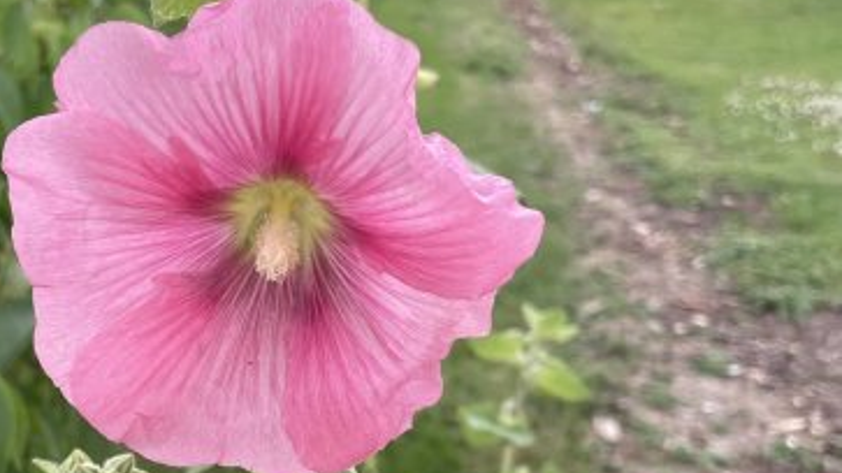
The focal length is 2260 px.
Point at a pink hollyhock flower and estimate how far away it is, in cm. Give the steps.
Location: (256, 230)
Opposite edges: (117, 26), (390, 439)
Size in pixels = sqrt((390 - 117)**2 + (439 - 26)**2) = 495 px
Actual size ~ 10.7 cm
Distance = focal length * actual size / size in pixels = 2260 * 10.7 / 495 = 48.9 cm
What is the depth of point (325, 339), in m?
0.491
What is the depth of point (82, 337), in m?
0.487
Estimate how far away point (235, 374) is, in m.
0.492
